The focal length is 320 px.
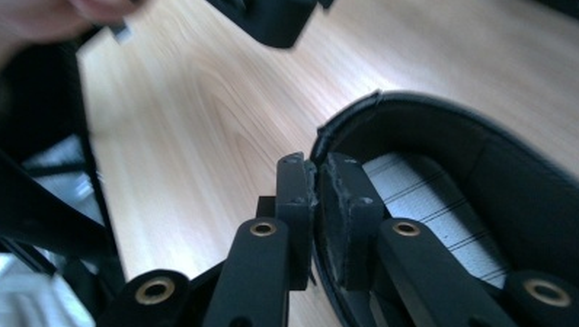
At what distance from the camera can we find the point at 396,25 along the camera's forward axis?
230 mm

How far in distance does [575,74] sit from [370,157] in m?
0.120

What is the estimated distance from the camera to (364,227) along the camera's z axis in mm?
76

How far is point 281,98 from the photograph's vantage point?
0.243m

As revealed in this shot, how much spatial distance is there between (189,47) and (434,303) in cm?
31.9

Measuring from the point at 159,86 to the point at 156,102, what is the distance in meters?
0.018

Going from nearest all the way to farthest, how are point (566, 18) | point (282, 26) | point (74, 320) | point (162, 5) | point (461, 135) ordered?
point (282, 26) → point (461, 135) → point (566, 18) → point (74, 320) → point (162, 5)

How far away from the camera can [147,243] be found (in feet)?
0.777

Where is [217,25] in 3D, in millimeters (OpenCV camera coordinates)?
(-70, -136, 309)

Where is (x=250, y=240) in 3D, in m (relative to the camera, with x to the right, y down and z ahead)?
(-0.008, 0.016, 0.066)

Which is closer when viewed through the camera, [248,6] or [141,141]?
[248,6]

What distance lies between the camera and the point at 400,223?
0.237 ft

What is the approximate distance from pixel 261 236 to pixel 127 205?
23.1 centimetres

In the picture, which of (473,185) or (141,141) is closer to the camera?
(473,185)

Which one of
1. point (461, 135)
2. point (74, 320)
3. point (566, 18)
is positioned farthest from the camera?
point (74, 320)

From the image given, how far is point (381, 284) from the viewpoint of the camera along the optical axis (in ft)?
0.230

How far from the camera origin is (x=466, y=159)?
0.145m

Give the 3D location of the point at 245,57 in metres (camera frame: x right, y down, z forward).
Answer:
(-0.039, -0.093, 0.276)

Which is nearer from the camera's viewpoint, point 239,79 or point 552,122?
point 552,122

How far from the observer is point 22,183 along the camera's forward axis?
312mm

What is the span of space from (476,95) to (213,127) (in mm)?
188

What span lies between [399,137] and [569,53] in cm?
11.1

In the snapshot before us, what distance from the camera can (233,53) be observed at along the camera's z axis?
284 millimetres
